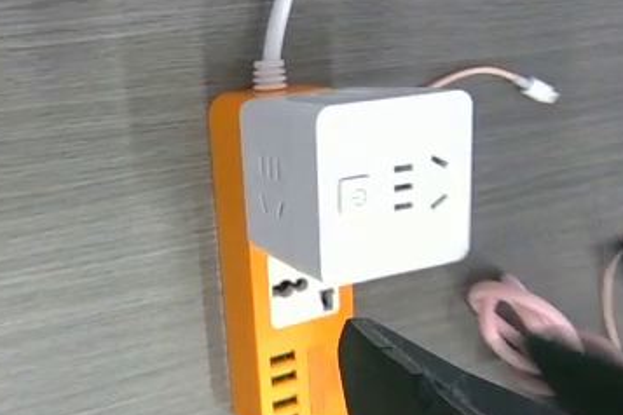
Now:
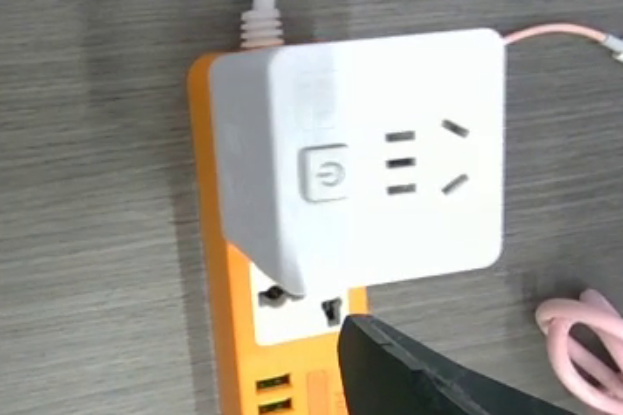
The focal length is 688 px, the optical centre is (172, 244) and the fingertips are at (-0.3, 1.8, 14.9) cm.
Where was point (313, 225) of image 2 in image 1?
[345, 236]
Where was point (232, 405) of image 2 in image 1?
[248, 379]
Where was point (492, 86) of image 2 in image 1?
[464, 131]
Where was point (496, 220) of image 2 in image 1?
[465, 227]
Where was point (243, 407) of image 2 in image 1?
[260, 379]
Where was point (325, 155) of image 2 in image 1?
[355, 183]
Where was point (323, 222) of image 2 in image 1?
[352, 232]
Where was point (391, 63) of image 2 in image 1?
[398, 115]
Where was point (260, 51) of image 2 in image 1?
[285, 98]
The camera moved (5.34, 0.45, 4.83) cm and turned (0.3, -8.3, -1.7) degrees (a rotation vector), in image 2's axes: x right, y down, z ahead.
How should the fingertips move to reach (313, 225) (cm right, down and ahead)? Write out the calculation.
Same point in image 1: (345, 236)
Lens distortion: small
Without the rotation = (345, 236) rotated by (-0.3, 8.3, 1.7) degrees = (456, 246)
Parallax in x = 456 - 313 = 143 px
Pixels from centre = 456 - 172 = 284 px
Depth = (focal length × move right - pixels from centre × move ahead) / parallax = (688 × 5.34 - 284 × 4.83) / 143 = (3673.92 - 1371.72) / 143 = 2302.2 / 143 = 16.1 cm
Right of the camera = (x - centre x) × depth / focal length = (313 - 172) × 16.1 / 688 = 3.3 cm
Down from the camera = (y - centre y) × depth / focal length = (225 - 244) × 16.1 / 688 = -0.4 cm
From the fingertips = (right, down, depth) - fingertips = (3.3, -0.4, 16.1) - (-0.3, 1.8, 14.9) = (3.6, -2.2, 1.2) cm
Between the fingers? no
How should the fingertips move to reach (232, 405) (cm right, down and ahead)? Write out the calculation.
Same point in image 1: (248, 379)
Lens distortion: small
Without the rotation = (248, 379) rotated by (-0.3, 8.3, 1.7) degrees = (347, 390)
Parallax in x = 347 - 232 = 115 px
Pixels from centre = 347 - 172 = 175 px
Depth = (focal length × move right - pixels from centre × move ahead) / parallax = (688 × 5.34 - 175 × 4.83) / 115 = (3673.92 - 845.25) / 115 = 2828.67 / 115 = 24.6 cm
Right of the camera = (x - centre x) × depth / focal length = (232 - 172) × 24.6 / 688 = 2.1 cm
Down from the camera = (y - centre y) × depth / focal length = (405 - 244) × 24.6 / 688 = 5.8 cm
From the fingertips = (right, down, depth) - fingertips = (2.1, 5.8, 24.6) - (-0.3, 1.8, 14.9) = (2.4, 4.0, 9.7) cm
Between the fingers? no
